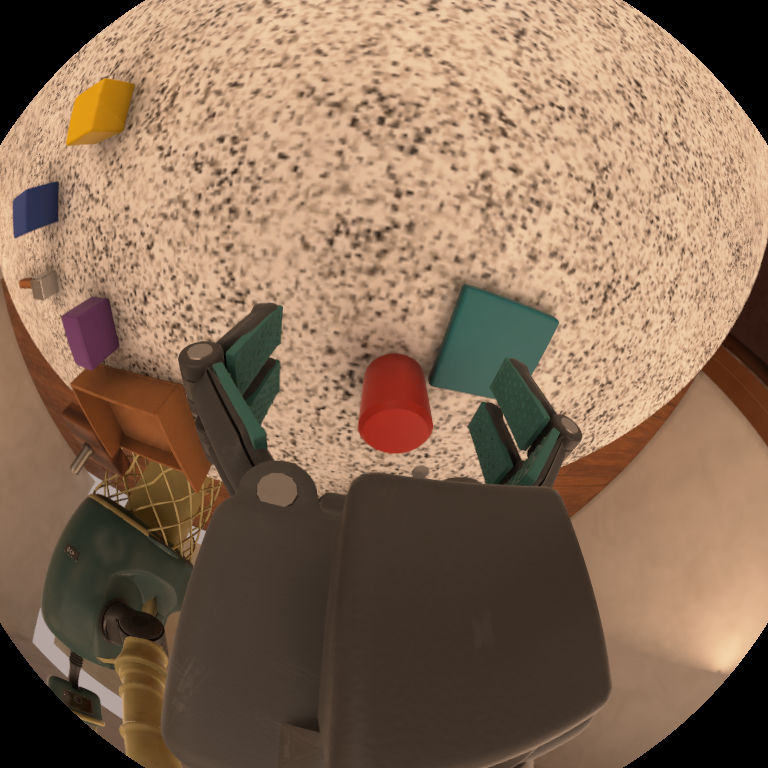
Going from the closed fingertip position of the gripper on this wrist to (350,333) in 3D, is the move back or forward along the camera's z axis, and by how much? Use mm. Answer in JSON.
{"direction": "forward", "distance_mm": 63}

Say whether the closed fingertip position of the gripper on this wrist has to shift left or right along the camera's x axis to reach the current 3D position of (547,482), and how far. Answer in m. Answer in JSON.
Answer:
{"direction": "right", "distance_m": 0.049}

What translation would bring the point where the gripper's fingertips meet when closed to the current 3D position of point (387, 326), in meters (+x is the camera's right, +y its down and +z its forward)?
(0.001, -0.037, 0.059)

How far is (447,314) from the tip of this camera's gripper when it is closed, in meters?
0.08

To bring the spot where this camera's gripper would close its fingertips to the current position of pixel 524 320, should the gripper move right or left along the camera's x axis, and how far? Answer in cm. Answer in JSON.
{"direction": "right", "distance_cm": 10.0}

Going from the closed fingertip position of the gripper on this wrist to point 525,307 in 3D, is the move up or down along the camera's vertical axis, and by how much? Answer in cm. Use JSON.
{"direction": "up", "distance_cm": 5.0}

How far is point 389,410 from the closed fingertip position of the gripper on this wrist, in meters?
0.03

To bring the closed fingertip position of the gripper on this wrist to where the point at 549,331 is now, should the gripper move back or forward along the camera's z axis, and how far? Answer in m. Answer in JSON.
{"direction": "forward", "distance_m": 0.043}

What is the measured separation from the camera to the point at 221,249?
0.514 feet

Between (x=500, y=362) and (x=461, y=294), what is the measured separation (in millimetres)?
63

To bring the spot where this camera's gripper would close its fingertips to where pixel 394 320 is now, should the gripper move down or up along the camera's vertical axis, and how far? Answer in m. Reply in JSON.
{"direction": "up", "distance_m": 0.041}

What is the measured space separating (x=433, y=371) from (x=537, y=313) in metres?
0.09

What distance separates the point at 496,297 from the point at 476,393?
0.268 ft

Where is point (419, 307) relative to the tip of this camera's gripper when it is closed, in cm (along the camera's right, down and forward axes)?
(2.3, -4.9, 5.0)

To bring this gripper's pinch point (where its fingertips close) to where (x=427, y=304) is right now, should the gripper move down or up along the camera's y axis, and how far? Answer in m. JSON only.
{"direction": "up", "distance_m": 0.051}

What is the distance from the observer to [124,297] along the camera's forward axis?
0.17 metres

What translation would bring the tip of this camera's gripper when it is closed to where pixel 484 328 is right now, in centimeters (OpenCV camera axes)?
(6.9, -3.4, 4.5)

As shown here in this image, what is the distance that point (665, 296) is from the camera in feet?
0.52

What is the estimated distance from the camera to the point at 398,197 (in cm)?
14.1

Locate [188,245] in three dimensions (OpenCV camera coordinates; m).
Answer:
(-0.149, -0.106, 0.151)
